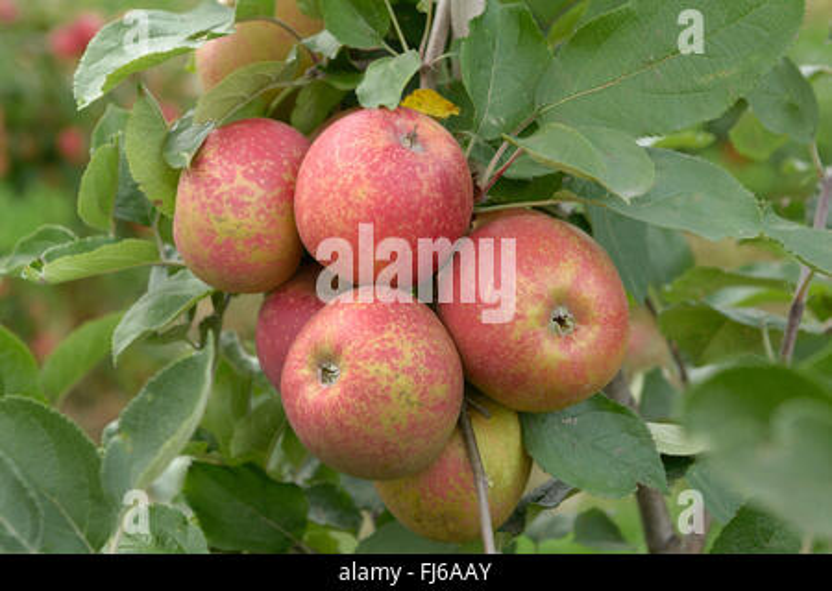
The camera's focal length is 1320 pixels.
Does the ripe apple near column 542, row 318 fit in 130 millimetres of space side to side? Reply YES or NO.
YES
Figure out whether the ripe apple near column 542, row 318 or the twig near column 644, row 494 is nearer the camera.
The ripe apple, I think.
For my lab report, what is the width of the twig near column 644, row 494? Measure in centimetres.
1.0 centimetres or so.
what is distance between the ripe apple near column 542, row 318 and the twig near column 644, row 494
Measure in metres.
Straight line: 0.176 metres.
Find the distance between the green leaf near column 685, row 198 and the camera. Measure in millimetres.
Depth: 466 millimetres.
